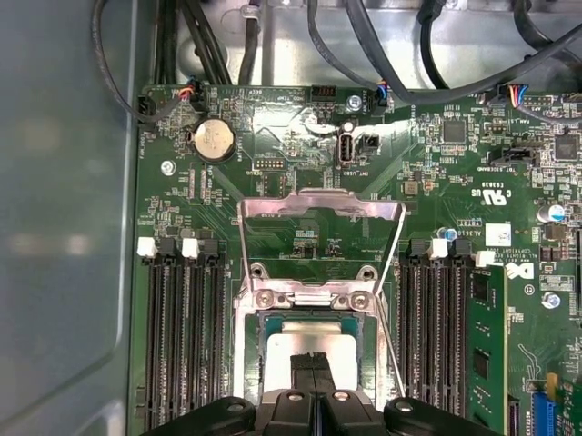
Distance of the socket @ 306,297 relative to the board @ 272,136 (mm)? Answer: 83 millimeters
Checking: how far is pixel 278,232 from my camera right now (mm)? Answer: 182 millimeters
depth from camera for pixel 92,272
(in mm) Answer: 150 millimeters
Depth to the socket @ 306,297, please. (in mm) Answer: 175 millimeters
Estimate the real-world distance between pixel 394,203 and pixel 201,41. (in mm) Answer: 144 millimeters
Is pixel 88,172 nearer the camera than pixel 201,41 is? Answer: yes
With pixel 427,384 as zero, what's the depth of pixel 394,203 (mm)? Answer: -46 millimeters
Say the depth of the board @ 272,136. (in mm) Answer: 185 millimeters
